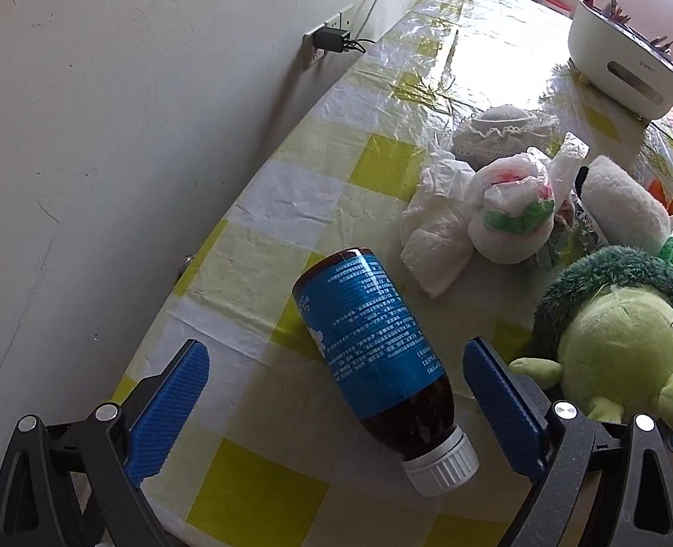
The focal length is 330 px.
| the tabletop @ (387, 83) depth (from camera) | 26.6 centimetres |
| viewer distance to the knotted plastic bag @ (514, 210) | 11.4 centimetres |
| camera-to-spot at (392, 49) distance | 30.2 centimetres |
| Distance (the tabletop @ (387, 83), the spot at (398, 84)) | 1.1 centimetres |
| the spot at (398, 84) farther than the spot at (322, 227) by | 7.2 centimetres |
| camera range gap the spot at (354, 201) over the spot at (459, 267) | 3.1 centimetres |
